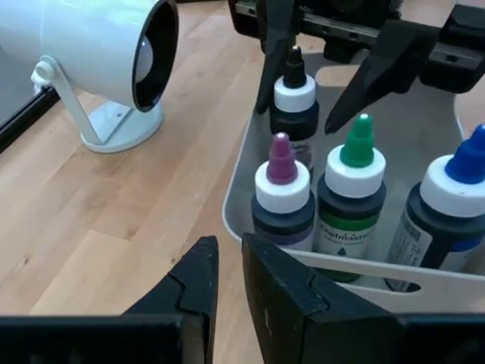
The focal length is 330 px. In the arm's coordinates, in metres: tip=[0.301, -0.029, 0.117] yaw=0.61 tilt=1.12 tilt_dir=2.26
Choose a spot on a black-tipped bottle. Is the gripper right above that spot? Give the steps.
Black-tipped bottle: at (295, 96)
Where the gripper would land: (245, 361)
Error right in the image ≈ 0.049 m
Error up in the image ≈ 0.128 m
Image right, in the arm's axes = (cos(yaw), sin(yaw)) = (cos(0.61), sin(0.61)) = (0.820, 0.573)
Image up, in the arm's axes = (-sin(yaw), cos(yaw)) = (-0.573, 0.820)
Move = error right × image right + error up × image up = 0.049 × (0.820, 0.573) + 0.128 × (-0.573, 0.820) = (-0.033, 0.133) m
Target = tip + move = (0.301, -0.029) + (-0.033, 0.133) = (0.268, 0.104) m
Distance to move = √((-0.033)² + 0.133²) = 0.137 m
Lined up (within 0.02 m)? 0.137 ≥ 0.02, so no
